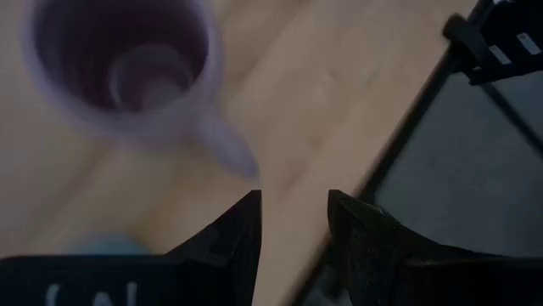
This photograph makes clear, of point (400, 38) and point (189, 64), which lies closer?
point (189, 64)

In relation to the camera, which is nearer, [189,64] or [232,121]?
[189,64]

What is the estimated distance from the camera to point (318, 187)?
263mm

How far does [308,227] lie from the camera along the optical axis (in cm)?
26.1

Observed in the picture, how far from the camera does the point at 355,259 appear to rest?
0.078 metres

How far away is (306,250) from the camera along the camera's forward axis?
10.25 inches

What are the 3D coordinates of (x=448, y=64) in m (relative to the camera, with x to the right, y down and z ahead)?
(0.197, -0.103, 0.306)

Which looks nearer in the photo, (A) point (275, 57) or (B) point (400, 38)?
(A) point (275, 57)

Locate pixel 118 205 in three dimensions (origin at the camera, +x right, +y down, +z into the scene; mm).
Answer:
(-123, 39, 216)

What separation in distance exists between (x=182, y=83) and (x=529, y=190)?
1750 mm

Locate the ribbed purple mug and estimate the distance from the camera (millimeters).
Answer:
(127, 72), 203 millimeters

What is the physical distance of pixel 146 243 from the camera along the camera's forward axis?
8.73 inches

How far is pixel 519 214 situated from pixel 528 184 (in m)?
0.156

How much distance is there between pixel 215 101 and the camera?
0.236 m

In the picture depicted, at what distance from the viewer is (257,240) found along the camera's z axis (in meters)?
0.090

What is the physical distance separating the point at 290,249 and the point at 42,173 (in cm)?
20.9

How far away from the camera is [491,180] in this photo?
127.4 centimetres

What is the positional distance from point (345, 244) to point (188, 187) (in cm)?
17.2
